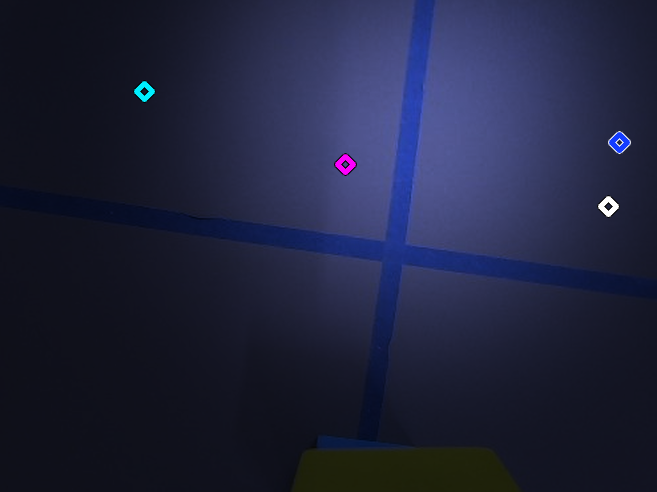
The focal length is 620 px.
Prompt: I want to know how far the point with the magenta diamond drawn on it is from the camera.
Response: 30.1 centimetres.

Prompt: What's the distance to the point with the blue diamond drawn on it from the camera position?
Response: 30.1 centimetres.

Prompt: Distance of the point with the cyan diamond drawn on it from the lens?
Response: 30.0 centimetres.

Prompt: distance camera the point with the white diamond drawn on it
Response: 30.2 centimetres.

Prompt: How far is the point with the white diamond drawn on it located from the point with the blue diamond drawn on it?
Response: 3.3 centimetres.

